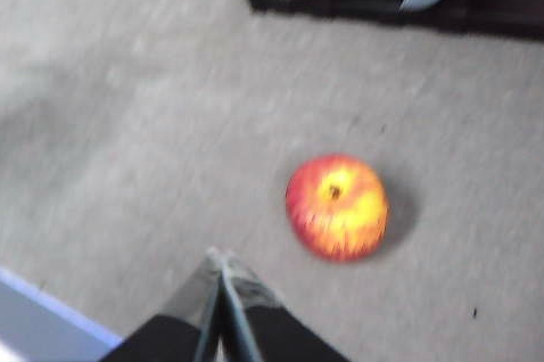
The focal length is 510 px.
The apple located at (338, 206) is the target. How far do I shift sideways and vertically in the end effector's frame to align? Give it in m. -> 0.077 m right, 0.074 m down
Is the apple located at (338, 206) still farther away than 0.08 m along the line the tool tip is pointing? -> yes
